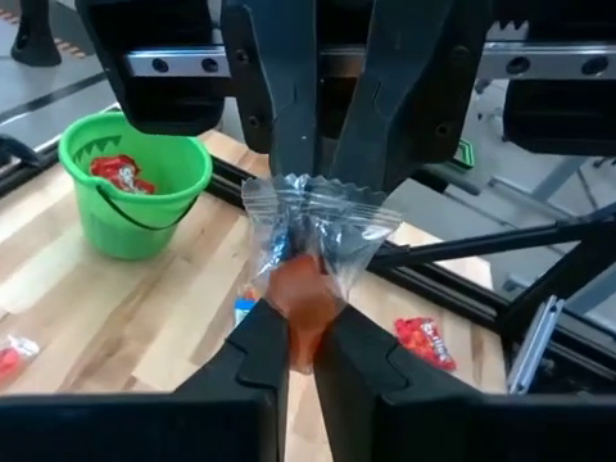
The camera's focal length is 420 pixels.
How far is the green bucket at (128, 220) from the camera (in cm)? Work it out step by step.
Actual span ~ 13.6 cm
Edge pixels: (63, 165), (189, 210)
Apparent span = sqrt((189 - 63)**2 + (210 - 165)**2) = 134 px
Distance = focal length * actual span / apparent span = 420 * 13.6 / 134 = 42.6 cm
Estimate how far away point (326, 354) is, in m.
0.082
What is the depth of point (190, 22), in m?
0.147
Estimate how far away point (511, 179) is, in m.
3.124
